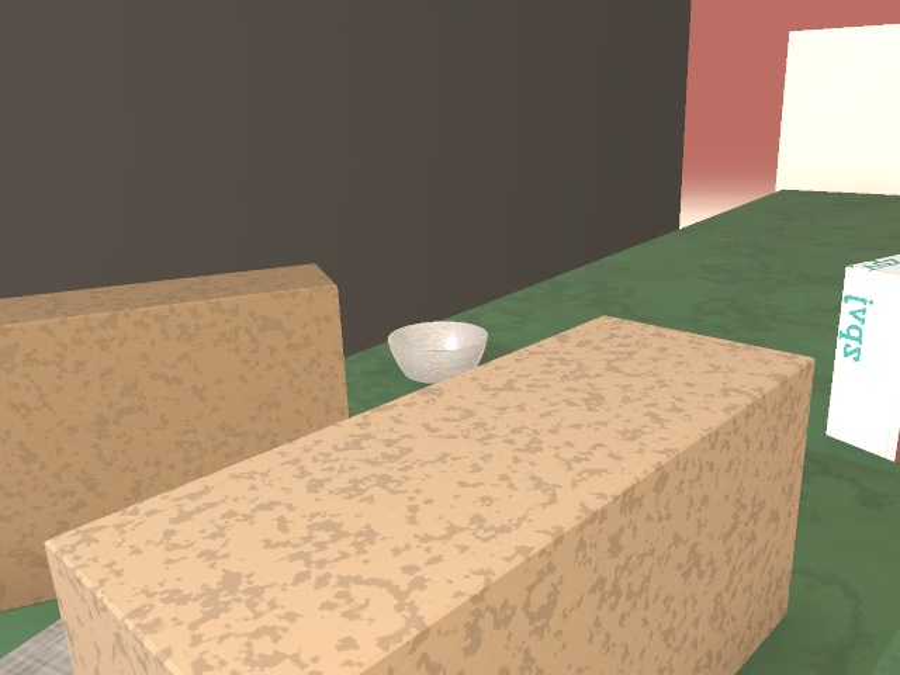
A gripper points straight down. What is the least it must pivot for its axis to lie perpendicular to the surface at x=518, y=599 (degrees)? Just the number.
90
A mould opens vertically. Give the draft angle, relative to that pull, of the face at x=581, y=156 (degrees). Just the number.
0
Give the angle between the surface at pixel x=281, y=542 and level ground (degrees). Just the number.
0
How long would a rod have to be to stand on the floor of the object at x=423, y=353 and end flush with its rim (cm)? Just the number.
2.0
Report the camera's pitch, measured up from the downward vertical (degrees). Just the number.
72
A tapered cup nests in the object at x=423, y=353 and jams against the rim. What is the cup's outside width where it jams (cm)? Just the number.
6.8
